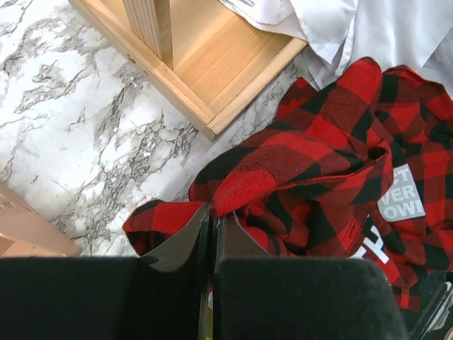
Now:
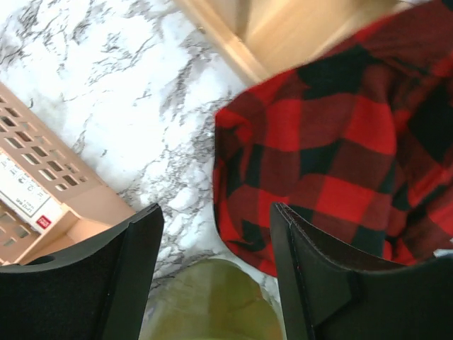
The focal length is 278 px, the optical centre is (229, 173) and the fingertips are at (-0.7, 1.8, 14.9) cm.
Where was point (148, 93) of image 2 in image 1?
[83, 119]
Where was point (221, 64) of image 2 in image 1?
[152, 90]
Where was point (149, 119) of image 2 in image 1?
[84, 143]
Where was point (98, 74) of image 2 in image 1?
[29, 101]
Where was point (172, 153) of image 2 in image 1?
[108, 174]
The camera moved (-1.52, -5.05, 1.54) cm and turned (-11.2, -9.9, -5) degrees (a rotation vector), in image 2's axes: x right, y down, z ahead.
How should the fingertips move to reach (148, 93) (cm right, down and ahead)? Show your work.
In image 1: (83, 119)
Lens distortion: small
Corrected for the turn = (83, 119) rotated by (11.2, 9.9, 5) degrees = (140, 55)
Disparity in y = 55 - 93 = -38 px
Pixels from centre = 55 - 173 = -118 px
Depth = (focal length × move down - pixels from centre × move ahead) / disparity = (278 × (-5.05) - (-118) × 1.54) / (-38) = (-1403.9 - (-181.72)) / (-38) = -1222.18 / (-38) = 32.2 cm
Right of the camera = (x - centre x) × depth / focal length = (148 - 229) × 32.2 / 278 = -9.4 cm
Down from the camera = (y - centre y) × depth / focal length = (93 - 173) × 32.2 / 278 = -9.3 cm
Offset = (right, down, depth) - fingertips = (-9.4, -9.3, 32.2) - (-0.7, 1.8, 14.9) = (-8.7, -11.1, 17.3) cm
Between the fingers? no
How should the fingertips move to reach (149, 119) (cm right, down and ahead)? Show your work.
In image 1: (84, 143)
Lens distortion: small
Corrected for the turn = (84, 143) rotated by (11.2, 9.9, 5) degrees = (141, 80)
Disparity in y = 80 - 119 = -39 px
Pixels from centre = 80 - 173 = -93 px
Depth = (focal length × move down - pixels from centre × move ahead) / disparity = (278 × (-5.05) - (-93) × 1.54) / (-39) = (-1403.9 - (-143.22)) / (-39) = -1260.68 / (-39) = 32.3 cm
Right of the camera = (x - centre x) × depth / focal length = (149 - 229) × 32.3 / 278 = -9.3 cm
Down from the camera = (y - centre y) × depth / focal length = (119 - 173) × 32.3 / 278 = -6.3 cm
Offset = (right, down, depth) - fingertips = (-9.3, -6.3, 32.3) - (-0.7, 1.8, 14.9) = (-8.6, -8.1, 17.4) cm
Between the fingers? no
